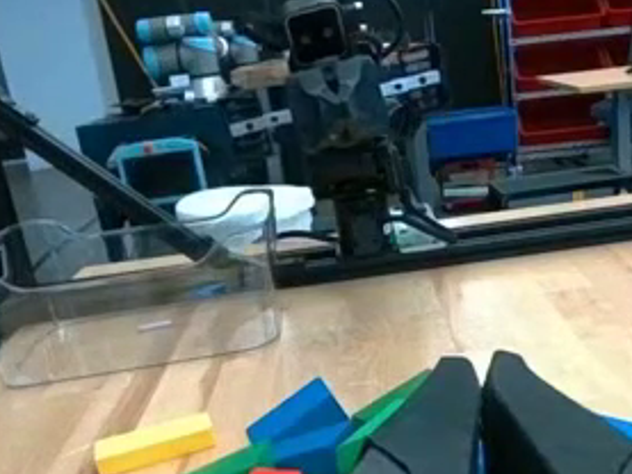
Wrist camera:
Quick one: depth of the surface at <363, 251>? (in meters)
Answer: 0.77 m or so.
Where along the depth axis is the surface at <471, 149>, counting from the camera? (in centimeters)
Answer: It's about 364 cm away.
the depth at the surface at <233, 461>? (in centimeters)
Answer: Looks like 44 cm.
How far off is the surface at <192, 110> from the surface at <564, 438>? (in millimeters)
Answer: 2856 mm
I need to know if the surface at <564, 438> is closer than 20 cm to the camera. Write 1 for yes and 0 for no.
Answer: 1
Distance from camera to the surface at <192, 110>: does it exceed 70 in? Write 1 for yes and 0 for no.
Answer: 1
